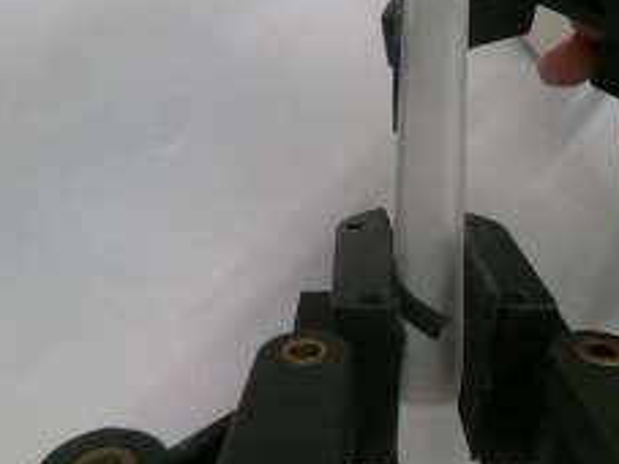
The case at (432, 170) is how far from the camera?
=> Along the camera's viewing axis, the case at (432, 170) is 0.102 meters out.
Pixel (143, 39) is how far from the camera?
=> Along the camera's viewing axis, pixel (143, 39) is 0.239 meters out.
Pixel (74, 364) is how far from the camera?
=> Along the camera's viewing axis, pixel (74, 364) is 0.207 meters out.
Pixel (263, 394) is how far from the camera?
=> Along the camera's viewing axis, pixel (263, 394) is 0.066 meters out.
